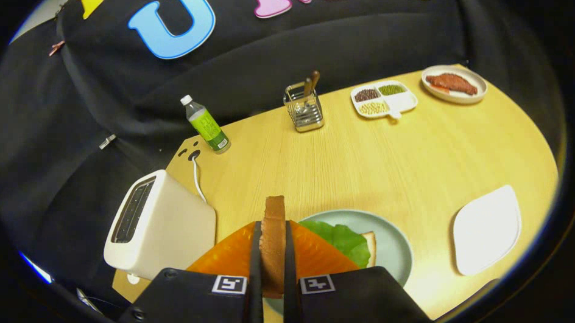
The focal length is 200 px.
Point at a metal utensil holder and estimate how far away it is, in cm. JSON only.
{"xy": [303, 107], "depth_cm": 45.6}
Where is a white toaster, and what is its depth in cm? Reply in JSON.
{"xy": [158, 225], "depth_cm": 20.2}
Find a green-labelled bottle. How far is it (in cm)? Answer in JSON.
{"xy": [207, 126], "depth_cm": 52.3}
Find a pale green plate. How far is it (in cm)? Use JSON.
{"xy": [393, 247], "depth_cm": 19.0}
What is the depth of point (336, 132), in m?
0.431
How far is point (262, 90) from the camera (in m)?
0.644
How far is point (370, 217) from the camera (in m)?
0.234
